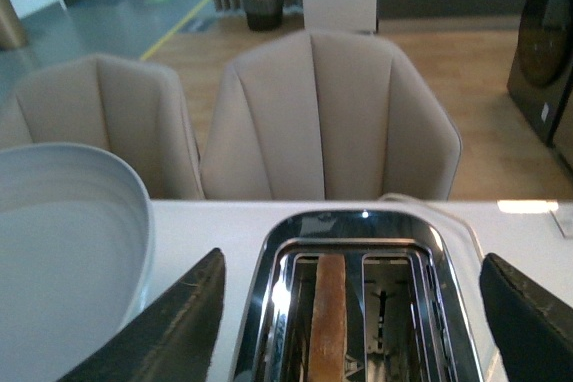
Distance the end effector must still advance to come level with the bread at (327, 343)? around 7.4cm
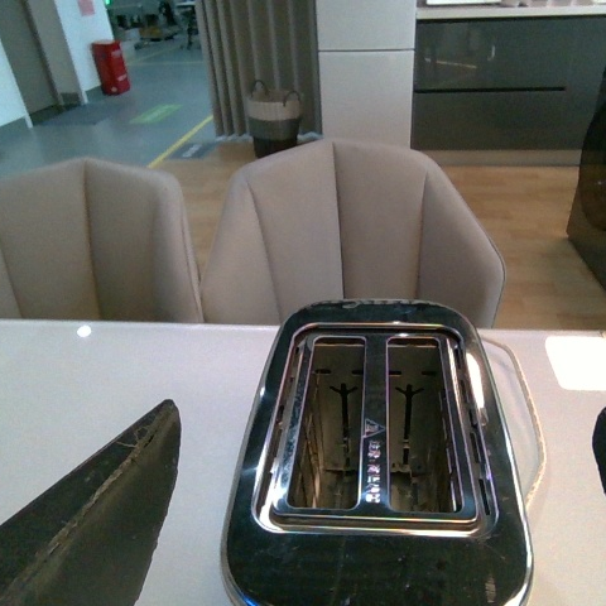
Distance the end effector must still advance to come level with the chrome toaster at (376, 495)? around 9.8cm
